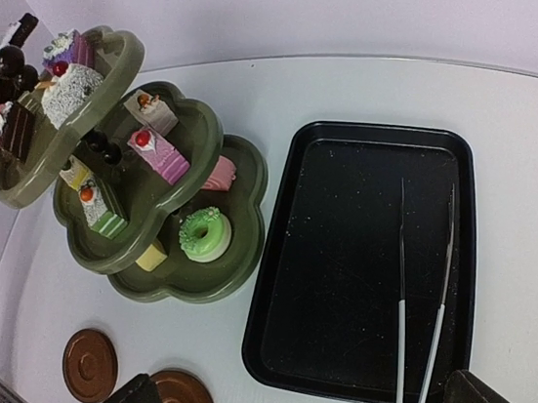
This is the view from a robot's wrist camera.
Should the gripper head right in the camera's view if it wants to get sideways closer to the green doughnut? no
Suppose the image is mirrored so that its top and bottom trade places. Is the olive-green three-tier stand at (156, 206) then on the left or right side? left
